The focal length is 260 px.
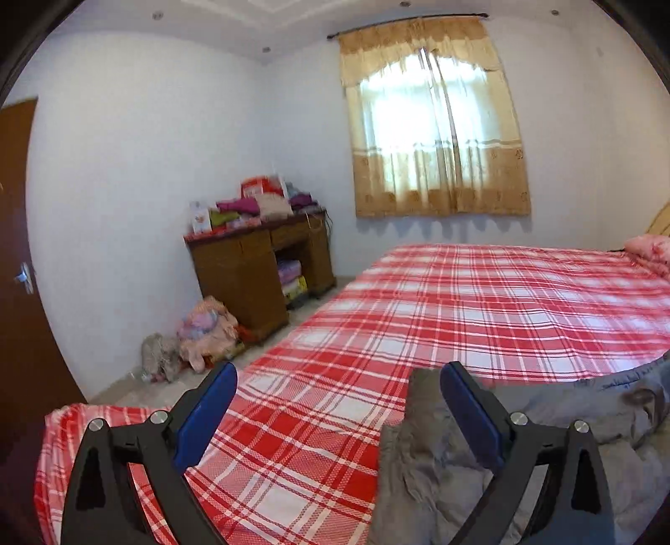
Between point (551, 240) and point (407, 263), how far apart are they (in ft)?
5.260

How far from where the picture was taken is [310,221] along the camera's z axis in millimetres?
2110

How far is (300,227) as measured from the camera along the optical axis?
2.007m

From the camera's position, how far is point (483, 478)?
151 mm

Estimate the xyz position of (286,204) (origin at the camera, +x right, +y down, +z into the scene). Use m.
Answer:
(-0.403, -0.682, 1.964)

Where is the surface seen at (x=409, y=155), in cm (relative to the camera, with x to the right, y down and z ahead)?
(58.0, -106.8, 181.2)

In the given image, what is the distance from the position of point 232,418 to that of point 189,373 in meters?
1.383

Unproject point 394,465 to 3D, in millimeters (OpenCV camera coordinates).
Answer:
(53, 161, 195)

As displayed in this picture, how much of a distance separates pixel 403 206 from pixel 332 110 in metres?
1.136

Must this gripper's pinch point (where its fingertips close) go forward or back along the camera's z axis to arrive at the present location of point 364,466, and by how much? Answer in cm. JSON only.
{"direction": "forward", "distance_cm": 9.2}

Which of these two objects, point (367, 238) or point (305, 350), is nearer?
point (305, 350)

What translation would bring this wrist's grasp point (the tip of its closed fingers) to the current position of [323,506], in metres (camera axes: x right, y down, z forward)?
(-0.013, 0.168, 0.050)

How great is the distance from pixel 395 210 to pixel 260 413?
197.5 centimetres

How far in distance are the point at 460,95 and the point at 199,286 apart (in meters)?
2.513

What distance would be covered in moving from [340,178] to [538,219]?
174.2 cm

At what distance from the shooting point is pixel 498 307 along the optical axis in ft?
1.674

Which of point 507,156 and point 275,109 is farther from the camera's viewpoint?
point 275,109

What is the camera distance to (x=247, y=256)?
1525 mm

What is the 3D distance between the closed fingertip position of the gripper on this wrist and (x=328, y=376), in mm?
267

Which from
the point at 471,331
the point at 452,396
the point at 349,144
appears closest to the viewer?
the point at 452,396

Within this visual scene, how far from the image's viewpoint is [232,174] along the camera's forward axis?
1998 millimetres

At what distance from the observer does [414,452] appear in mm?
198

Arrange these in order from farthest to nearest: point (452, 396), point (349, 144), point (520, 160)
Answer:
point (349, 144)
point (520, 160)
point (452, 396)

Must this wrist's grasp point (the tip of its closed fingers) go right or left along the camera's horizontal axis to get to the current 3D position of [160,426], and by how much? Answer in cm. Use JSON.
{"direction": "left", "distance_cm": 5.4}

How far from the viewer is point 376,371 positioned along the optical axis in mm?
381

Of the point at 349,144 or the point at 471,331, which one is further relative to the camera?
the point at 349,144

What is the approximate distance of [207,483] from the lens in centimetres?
19.9
